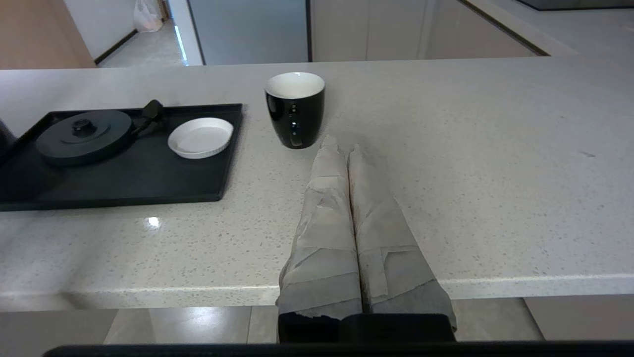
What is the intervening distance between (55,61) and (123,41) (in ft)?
3.80

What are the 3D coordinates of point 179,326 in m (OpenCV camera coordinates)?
(-0.470, 0.489, 1.052)

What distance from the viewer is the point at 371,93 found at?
0.62m

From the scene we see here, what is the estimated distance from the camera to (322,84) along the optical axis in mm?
478

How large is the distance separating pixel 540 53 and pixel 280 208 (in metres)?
0.93

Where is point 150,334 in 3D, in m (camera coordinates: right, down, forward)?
(-0.569, 0.518, 1.050)

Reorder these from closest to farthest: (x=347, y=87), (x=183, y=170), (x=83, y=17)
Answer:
(x=183, y=170) < (x=347, y=87) < (x=83, y=17)

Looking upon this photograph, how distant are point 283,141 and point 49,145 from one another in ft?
1.18

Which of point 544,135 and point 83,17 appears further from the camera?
point 83,17

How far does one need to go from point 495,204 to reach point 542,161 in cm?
13.6

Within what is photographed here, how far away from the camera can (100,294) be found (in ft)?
1.10

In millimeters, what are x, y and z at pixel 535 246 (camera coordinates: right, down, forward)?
(256, 79, 372)

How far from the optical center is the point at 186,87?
64.3 centimetres

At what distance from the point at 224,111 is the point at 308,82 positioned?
0.589 feet

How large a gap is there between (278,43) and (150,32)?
264.7cm

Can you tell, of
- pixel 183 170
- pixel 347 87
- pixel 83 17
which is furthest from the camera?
pixel 83 17

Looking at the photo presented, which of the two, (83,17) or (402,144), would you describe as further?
(83,17)

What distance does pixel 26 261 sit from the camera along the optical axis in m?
0.36

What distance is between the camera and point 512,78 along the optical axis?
67.2 cm

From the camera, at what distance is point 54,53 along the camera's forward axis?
7.062ft

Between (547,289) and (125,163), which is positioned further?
(125,163)

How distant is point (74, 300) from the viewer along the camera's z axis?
339 mm

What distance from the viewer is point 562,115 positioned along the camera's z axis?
56.8 cm
